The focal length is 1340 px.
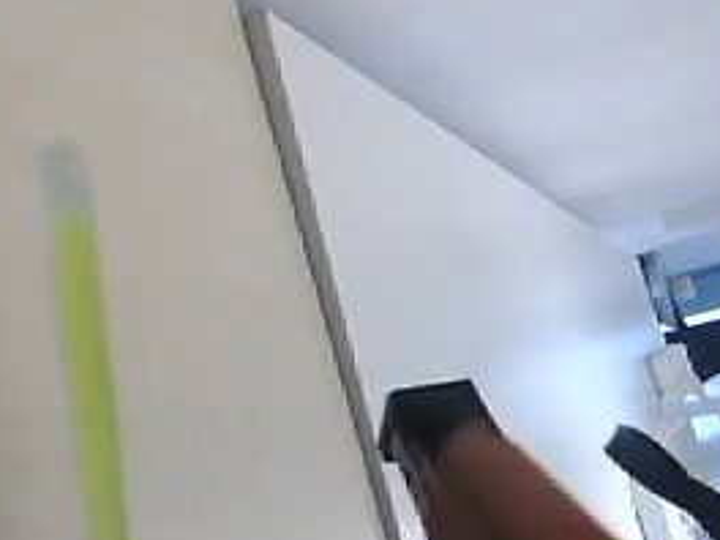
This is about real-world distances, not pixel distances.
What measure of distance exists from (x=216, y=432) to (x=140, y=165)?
0.499 feet

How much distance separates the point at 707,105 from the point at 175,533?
0.894m

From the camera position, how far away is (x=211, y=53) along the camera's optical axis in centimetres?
89.6

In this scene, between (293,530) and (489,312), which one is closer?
(293,530)

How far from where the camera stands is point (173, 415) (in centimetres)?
67.6

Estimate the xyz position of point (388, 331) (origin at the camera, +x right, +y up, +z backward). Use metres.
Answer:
(0.020, -0.043, -0.976)

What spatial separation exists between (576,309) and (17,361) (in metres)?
1.018

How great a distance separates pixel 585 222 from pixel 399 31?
63.0 cm

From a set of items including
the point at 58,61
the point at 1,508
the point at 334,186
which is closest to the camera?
the point at 1,508

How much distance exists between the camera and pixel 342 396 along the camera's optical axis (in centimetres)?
90.3

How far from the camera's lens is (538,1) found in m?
1.108

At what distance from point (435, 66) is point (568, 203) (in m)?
0.471

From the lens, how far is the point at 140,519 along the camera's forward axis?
2.016ft

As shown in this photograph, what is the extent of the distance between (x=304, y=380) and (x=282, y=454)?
0.078 m

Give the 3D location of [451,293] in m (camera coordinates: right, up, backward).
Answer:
(0.075, -0.019, -1.143)

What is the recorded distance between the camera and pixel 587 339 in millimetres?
1495

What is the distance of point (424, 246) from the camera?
111.9cm

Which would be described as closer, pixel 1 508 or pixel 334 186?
pixel 1 508

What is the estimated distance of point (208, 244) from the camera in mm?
785

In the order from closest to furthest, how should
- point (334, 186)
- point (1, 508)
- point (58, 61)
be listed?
point (1, 508), point (58, 61), point (334, 186)

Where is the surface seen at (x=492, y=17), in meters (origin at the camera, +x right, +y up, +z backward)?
(0.108, 0.207, -1.115)

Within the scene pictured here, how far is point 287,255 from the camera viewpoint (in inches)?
35.41
